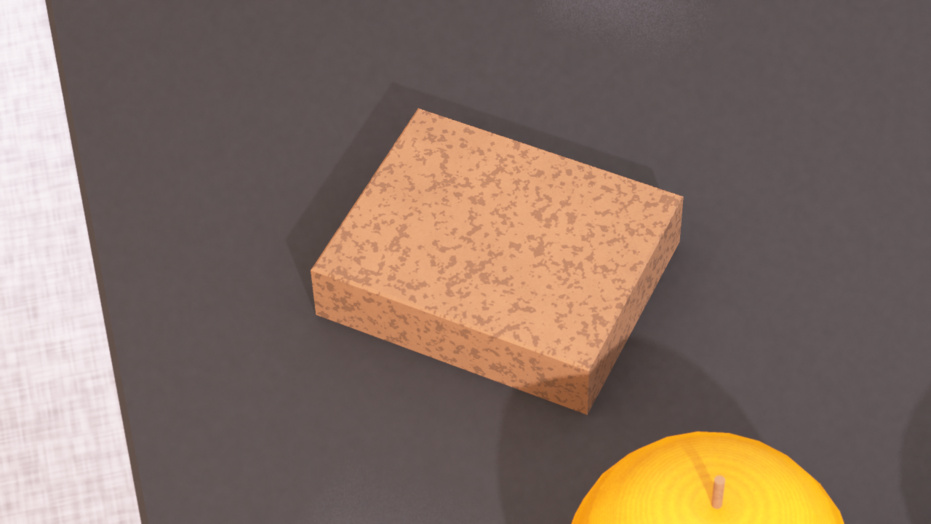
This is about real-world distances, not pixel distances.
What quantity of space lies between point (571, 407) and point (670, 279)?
0.055m

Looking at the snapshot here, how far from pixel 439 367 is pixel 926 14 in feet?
0.682

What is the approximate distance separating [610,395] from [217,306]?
117mm

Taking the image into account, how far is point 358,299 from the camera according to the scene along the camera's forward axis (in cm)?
61.5

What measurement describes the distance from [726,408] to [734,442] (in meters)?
0.080

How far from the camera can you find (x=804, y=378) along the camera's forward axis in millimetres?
613

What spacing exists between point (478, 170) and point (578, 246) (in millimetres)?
40

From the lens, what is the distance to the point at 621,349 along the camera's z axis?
2.032 feet

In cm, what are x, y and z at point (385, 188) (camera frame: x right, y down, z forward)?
(-2.3, -2.1, 63.3)

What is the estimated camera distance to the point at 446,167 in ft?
2.091

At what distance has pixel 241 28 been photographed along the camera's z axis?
70.7 centimetres

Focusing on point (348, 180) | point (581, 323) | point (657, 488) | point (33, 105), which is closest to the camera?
point (657, 488)

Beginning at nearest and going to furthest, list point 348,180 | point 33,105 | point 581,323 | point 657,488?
point 657,488
point 581,323
point 348,180
point 33,105

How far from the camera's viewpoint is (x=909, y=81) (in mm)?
685

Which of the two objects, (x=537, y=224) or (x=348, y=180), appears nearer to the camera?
(x=537, y=224)

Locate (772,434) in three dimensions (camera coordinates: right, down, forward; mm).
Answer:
(84, 47, 602)

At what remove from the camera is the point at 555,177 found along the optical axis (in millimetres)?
634

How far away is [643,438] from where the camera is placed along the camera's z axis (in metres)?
0.602

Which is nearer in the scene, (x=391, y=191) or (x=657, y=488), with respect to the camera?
(x=657, y=488)

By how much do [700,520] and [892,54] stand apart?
0.238 metres

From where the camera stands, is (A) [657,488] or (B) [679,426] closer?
(A) [657,488]

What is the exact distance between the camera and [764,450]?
0.528 meters

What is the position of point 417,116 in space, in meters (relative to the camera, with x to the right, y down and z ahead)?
(-0.014, -0.043, 0.650)
